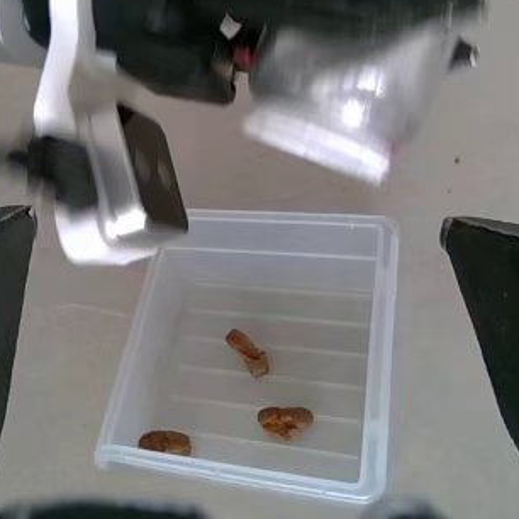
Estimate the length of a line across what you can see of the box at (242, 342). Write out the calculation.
Physical size ≈ 11.1 cm
Edges: (133, 327), (390, 363)
Apparent size = √((390 − 133)² + (363 − 327)²) = 260 px
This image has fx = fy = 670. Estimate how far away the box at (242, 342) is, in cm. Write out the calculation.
Distance from the camera = focal length × physical size ÷ apparent size = 670 × 11.1 ÷ 260 = 28.6 cm
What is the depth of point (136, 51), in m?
0.204
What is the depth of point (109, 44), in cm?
20.6
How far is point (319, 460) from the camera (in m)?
0.257
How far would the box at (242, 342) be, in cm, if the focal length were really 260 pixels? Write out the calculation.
Distance from the camera = focal length × physical size ÷ apparent size = 260 × 11.1 ÷ 260 = 11.1 cm
